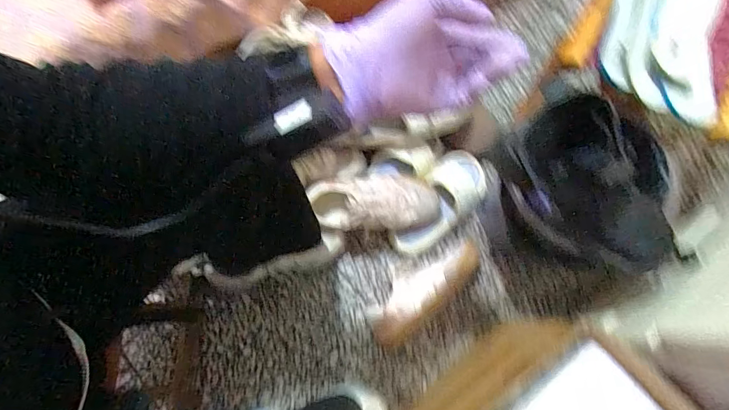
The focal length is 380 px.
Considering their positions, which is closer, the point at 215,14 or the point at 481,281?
the point at 215,14

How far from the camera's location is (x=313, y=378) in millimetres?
704

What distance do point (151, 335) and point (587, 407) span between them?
0.720m

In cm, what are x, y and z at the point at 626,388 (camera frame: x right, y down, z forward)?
(30.2, 21.2, 43.6)

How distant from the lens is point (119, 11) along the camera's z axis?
0.470 metres

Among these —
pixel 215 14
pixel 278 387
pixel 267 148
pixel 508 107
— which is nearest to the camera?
pixel 267 148

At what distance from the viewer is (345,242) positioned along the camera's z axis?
750 mm

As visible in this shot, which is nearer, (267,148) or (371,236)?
(267,148)

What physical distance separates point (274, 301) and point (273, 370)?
0.123m

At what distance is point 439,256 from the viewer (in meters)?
0.739

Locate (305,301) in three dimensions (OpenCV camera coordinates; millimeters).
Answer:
(-113, 185, 739)

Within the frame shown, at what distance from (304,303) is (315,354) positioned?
0.094 metres

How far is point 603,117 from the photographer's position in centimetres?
39.5

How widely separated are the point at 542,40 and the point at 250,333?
0.969 meters

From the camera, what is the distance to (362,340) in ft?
2.347

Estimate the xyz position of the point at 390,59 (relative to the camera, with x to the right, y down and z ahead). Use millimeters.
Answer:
(17, -97, 254)

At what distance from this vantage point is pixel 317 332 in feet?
2.386

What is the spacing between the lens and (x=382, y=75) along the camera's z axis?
257mm

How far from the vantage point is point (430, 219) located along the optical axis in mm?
725

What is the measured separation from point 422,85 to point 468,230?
1.797 feet

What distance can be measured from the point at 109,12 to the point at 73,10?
51mm

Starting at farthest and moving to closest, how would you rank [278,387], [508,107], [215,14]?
[508,107] → [278,387] → [215,14]

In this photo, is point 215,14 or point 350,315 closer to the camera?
point 215,14
